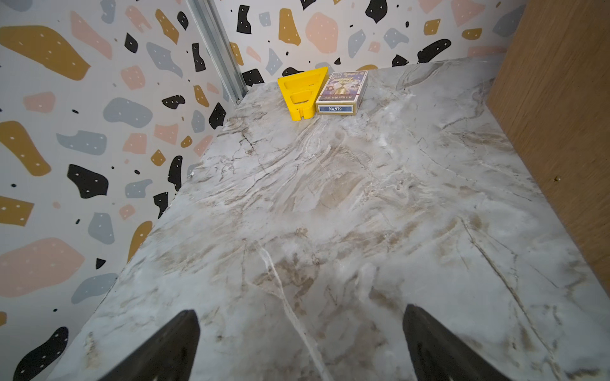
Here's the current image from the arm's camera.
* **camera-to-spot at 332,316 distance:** 16.1 centimeters
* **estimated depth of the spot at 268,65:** 43.6 centimeters
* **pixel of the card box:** 343,92
